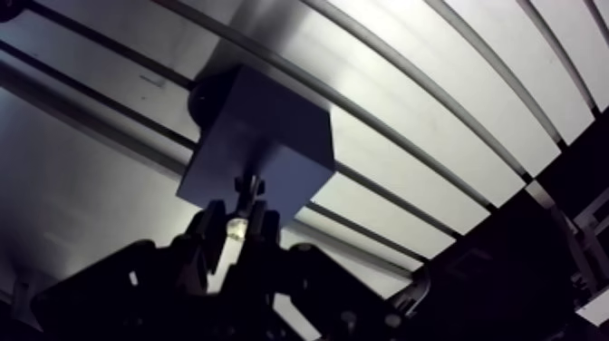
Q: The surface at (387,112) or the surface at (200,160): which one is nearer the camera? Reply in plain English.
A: The surface at (200,160), I think.
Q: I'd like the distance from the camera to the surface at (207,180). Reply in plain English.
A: That's 205 millimeters.
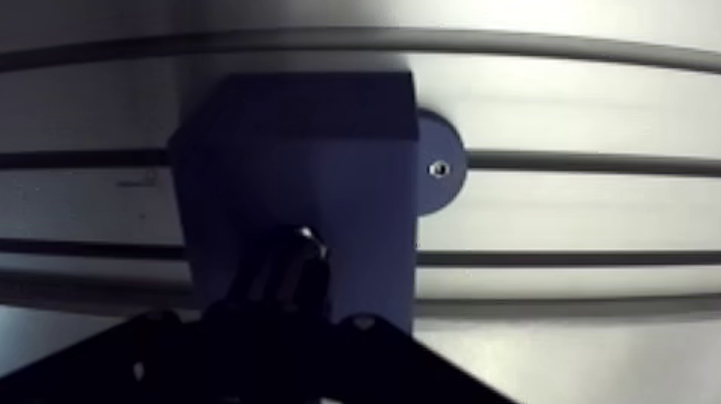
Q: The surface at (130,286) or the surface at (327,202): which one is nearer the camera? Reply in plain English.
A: The surface at (327,202), I think.
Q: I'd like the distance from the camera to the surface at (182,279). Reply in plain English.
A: That's 278 millimeters.
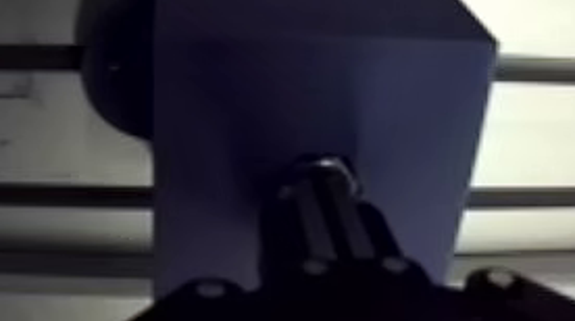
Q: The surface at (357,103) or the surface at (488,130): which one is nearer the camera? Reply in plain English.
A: The surface at (357,103), I think.
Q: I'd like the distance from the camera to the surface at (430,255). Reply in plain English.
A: That's 193 millimeters.
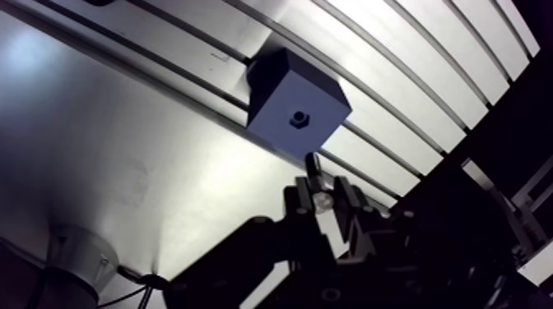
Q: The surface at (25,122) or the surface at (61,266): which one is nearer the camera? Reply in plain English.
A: The surface at (25,122), I think.
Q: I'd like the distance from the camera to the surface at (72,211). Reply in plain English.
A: That's 465 millimeters.
